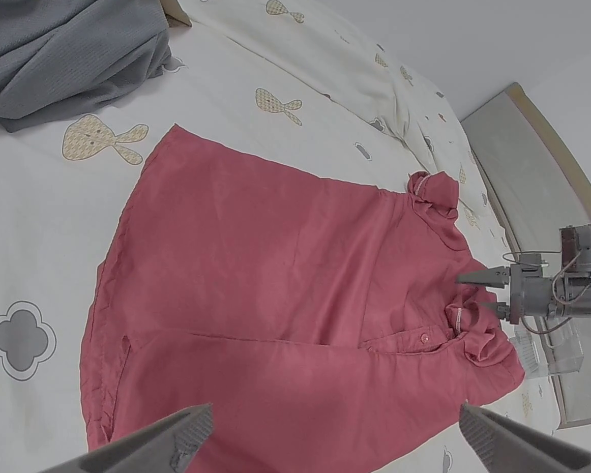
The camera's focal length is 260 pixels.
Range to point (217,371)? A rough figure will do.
Approx. 17 cm.
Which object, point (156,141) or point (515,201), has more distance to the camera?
Point (515,201).
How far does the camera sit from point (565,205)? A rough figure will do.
Approx. 70 cm.
